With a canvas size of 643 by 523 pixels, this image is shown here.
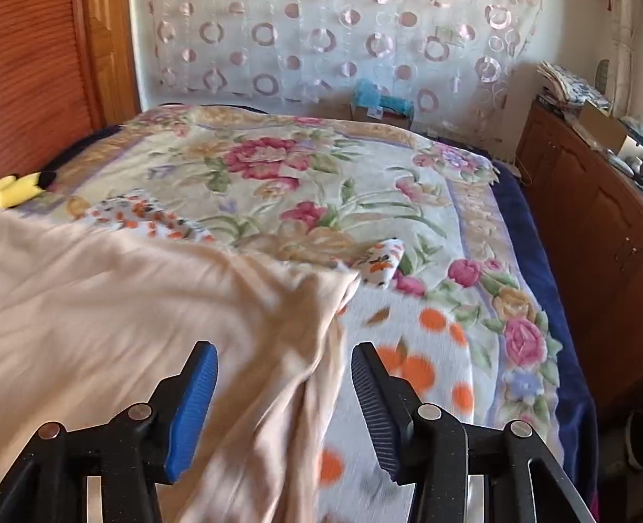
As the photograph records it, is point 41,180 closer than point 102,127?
Yes

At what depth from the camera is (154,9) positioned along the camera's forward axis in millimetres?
1269

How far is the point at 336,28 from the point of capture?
134.8 cm

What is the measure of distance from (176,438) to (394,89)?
5.875 feet

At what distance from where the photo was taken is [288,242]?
0.628m

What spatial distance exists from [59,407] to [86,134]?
116.0cm

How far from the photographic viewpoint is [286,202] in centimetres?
72.8

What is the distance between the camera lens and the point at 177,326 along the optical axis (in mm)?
185

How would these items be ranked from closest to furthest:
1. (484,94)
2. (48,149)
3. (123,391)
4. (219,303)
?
(123,391), (219,303), (48,149), (484,94)

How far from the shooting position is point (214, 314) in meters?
0.193

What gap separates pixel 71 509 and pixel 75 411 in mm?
135

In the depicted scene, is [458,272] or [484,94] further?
[484,94]

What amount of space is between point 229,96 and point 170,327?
183.6cm

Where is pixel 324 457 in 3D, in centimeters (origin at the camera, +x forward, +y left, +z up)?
(14.7, -0.4, -10.1)

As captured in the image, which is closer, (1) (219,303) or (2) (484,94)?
(1) (219,303)

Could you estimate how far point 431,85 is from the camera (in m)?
1.449

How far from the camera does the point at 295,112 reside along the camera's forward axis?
5.567ft

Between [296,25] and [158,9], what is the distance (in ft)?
2.732

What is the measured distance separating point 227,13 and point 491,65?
140.3 cm

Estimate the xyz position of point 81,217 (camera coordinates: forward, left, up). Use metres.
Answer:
(0.574, 0.530, 0.103)

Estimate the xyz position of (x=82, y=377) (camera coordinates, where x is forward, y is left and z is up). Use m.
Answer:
(0.146, 0.141, -0.070)

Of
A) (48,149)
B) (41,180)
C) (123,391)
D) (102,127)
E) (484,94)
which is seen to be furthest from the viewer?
(484,94)

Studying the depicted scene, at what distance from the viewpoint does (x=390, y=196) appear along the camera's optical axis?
31.49 inches
